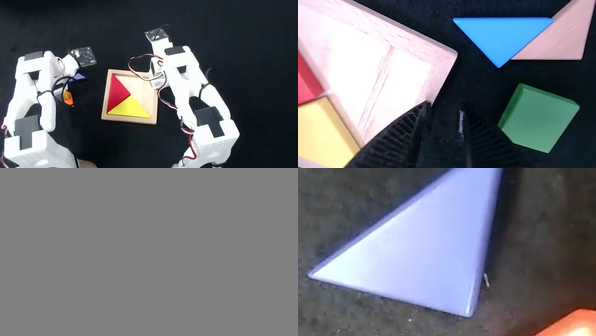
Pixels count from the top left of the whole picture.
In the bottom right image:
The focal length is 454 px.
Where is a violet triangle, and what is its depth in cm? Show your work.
Location: (425, 241)
Endpoints: (407, 201), (478, 300)
Size in pixels = sqrt((478 - 407)^2 + (300 - 201)^2) = 122 px
True size: about 3.4 cm
Distance = focal length * true size / size in pixels = 454 * 3.4 / 122 = 12.7 cm
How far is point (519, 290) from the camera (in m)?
0.129
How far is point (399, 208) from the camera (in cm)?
12.5
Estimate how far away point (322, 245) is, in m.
0.139
